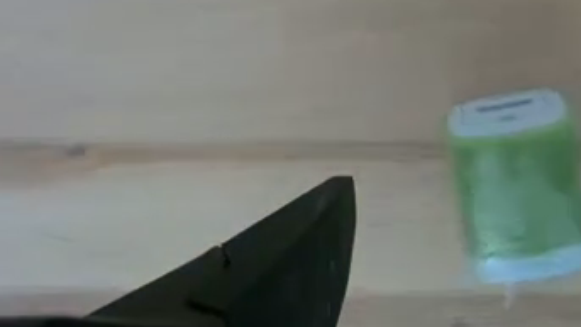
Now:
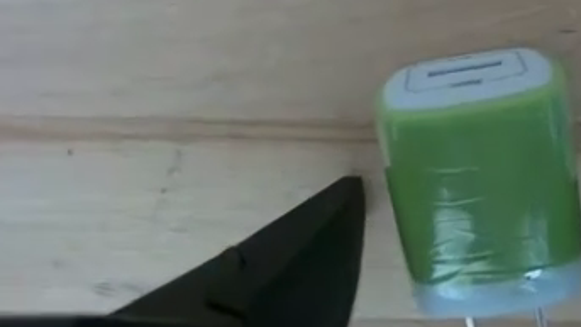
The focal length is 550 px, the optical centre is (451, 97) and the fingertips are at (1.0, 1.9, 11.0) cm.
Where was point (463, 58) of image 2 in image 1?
[499, 98]
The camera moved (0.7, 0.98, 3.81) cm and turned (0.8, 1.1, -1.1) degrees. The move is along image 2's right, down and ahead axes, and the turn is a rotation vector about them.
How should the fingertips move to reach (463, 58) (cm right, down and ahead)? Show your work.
In image 1: (499, 98)
Lens distortion: small
Without the rotation = (499, 98) rotated by (-0.8, -1.1, 1.1) degrees = (488, 106)
Shift in y = 106 - 58 = 48 px
Pixels from centre = 106 - 97 = 9 px
Depth = (focal length × move down - pixels from centre × move ahead) / shift = (550 × 0.98 - 9 × 3.81) / 48 = (539 - 34.29) / 48 = 504.71 / 48 = 10.5 cm
Right of the camera = (x - centre x) × depth / focal length = (463 - 451) × 10.5 / 550 = 0.2 cm
Down from the camera = (y - centre y) × depth / focal length = (58 - 97) × 10.5 / 550 = -0.7 cm
Offset = (right, down, depth) - fingertips = (0.2, -0.7, 10.5) - (1.0, 1.9, 11.0) = (-0.8, -2.6, -0.5) cm
Between the fingers? no
